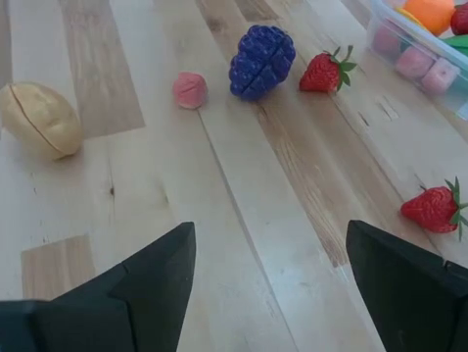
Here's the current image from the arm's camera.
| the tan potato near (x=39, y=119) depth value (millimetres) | 196 |
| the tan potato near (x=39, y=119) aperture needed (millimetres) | 38 |
